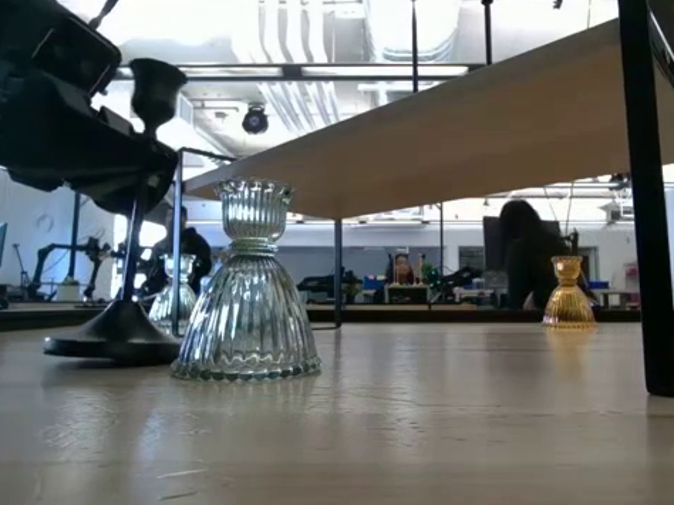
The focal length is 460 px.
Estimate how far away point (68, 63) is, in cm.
29.9
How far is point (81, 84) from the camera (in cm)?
31.3
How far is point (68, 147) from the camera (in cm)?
26.9
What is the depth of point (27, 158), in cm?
26.2
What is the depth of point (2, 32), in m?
0.313
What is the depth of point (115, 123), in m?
0.306
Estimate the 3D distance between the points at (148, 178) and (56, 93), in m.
0.068
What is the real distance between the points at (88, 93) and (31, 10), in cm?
5.4
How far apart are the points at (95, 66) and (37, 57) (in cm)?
3.5
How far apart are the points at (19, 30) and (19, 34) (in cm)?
0.3
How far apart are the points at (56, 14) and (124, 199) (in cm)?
13.1
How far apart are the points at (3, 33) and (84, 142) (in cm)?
12.9
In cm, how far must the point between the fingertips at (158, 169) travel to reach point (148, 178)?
0.9
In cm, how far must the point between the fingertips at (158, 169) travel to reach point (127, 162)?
1.6
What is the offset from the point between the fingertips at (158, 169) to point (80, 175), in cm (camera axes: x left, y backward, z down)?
4.1, 0.7, 0.4
